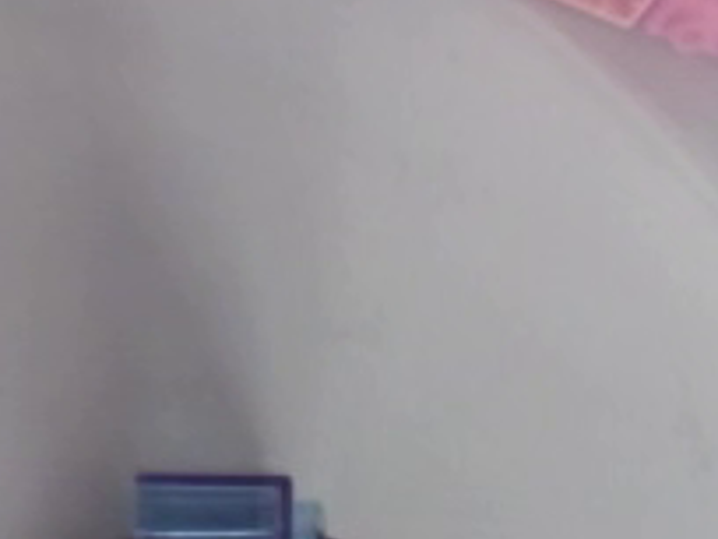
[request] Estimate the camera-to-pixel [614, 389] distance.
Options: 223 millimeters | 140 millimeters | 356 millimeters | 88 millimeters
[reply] 140 millimeters
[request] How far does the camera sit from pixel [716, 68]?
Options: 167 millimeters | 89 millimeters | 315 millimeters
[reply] 167 millimeters
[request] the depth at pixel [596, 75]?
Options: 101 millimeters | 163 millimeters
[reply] 163 millimeters
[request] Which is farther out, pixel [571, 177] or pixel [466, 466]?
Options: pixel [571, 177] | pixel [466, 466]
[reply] pixel [571, 177]
